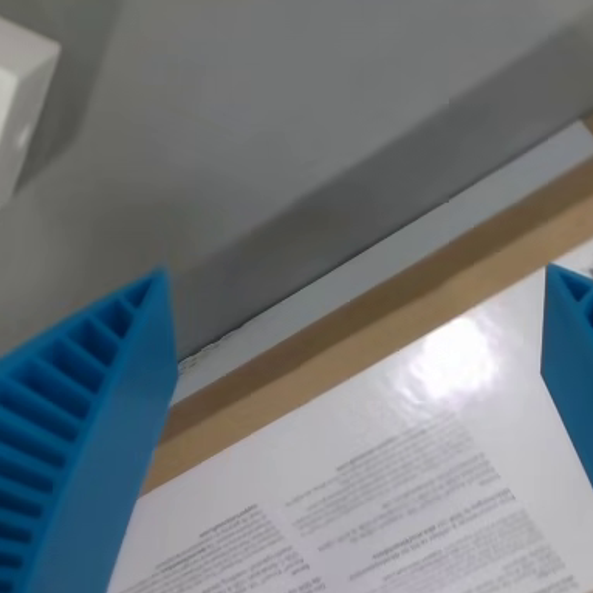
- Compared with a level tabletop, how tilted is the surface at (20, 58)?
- 90 degrees
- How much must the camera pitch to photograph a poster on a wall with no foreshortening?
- 64 degrees
